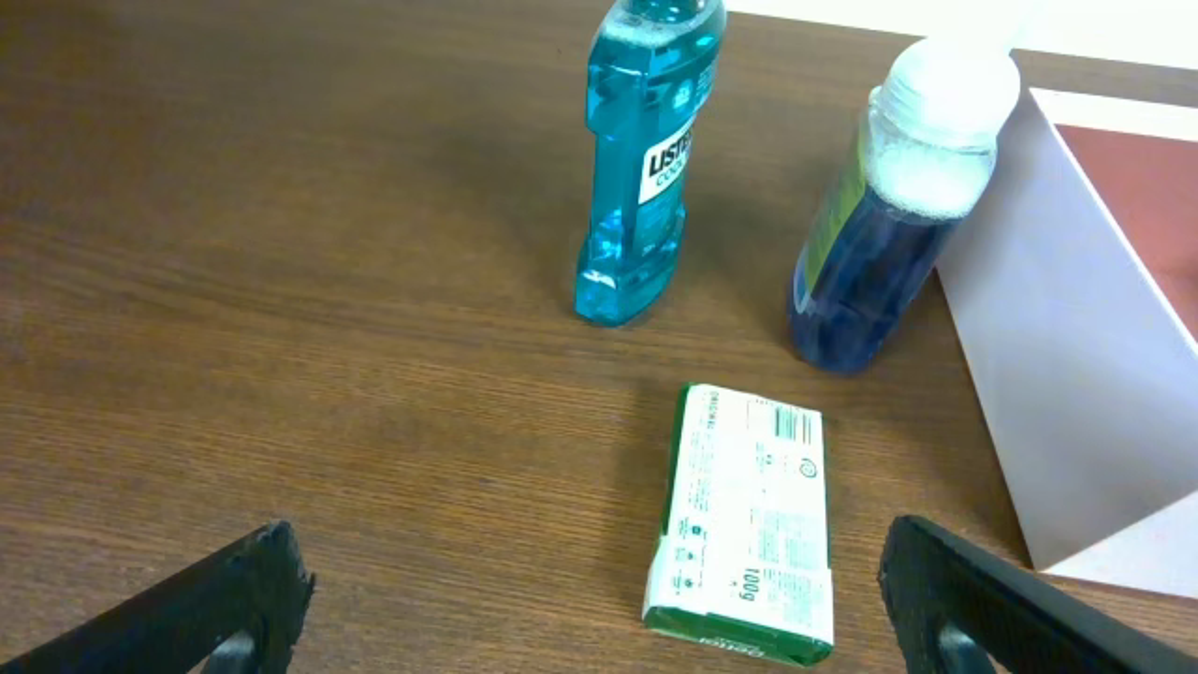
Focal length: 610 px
Q1. Set the gripper width for the blue mouthwash bottle at (905, 195): how wide is it, in cm?
A1. 4.6 cm

Q2. Report the longest visible dimension of the blue mouthwash bottle at (905, 195). Give it in cm.
A2. 13.6 cm

Q3. I'd like the distance from the camera to the blue mouthwash bottle at (905, 195). Give it in cm.
A3. 21.2 cm

